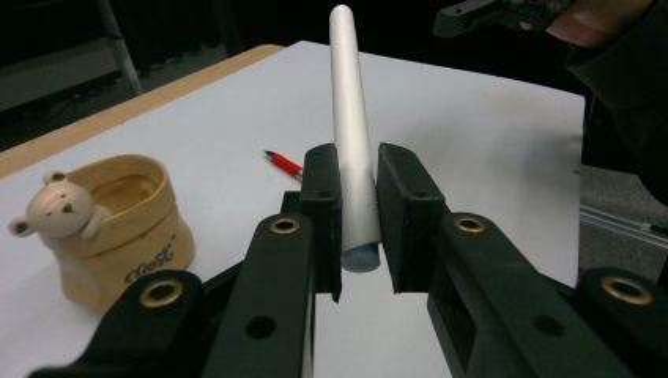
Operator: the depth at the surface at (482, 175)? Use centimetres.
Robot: 34.6 centimetres.
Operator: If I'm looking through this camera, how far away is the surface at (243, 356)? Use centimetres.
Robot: 4.6 centimetres.
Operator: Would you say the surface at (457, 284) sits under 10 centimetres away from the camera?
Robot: Yes.
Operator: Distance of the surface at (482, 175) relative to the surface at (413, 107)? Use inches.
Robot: 6.1 inches.
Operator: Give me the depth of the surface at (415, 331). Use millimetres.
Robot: 220 millimetres.
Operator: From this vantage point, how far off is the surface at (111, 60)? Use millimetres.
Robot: 1582 millimetres.
